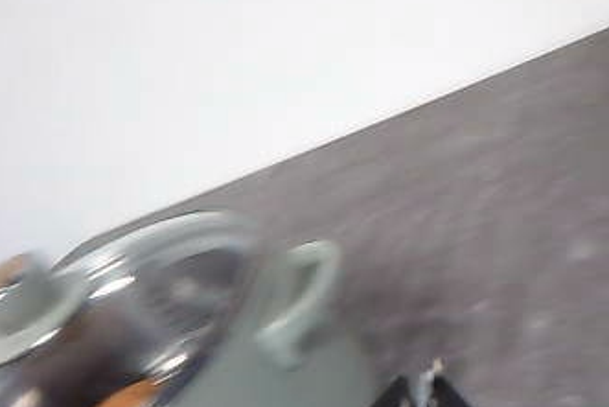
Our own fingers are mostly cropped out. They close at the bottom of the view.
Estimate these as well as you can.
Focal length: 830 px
Prompt: fingertips to the lid, forward component along the tool axis only, in mm? A rough figure will do. Don't use digits.
Response: Three hundred thirty-four millimetres.

Prompt: What left-right shift would put the TCP in line with the lid, in mm? A rough figure will do. Don't use digits.
Response: One hundred ninety-one millimetres left.

